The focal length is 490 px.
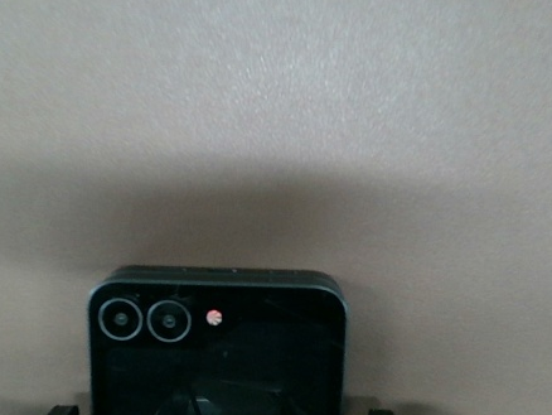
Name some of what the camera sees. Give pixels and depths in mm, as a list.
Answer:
- black phone (218, 406): 131 mm

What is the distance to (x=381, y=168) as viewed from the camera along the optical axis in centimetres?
13.4

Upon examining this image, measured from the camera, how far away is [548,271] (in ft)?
0.456

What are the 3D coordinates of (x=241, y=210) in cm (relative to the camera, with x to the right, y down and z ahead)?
(-1.0, 0.1, 13.6)

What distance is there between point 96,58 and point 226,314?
76mm

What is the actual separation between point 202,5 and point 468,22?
68 mm

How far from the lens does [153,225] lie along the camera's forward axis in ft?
0.448

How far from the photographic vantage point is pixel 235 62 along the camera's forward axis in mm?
130

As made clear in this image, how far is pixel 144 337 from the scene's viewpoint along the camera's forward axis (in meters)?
0.128

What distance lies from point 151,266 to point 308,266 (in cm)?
4.4

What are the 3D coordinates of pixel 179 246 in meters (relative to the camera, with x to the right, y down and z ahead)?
(-0.027, 0.011, 0.138)

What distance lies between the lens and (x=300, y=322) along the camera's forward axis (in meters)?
0.128

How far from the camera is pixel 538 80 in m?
0.131

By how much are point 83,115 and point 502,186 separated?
11.5 cm

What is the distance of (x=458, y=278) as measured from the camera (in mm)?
139
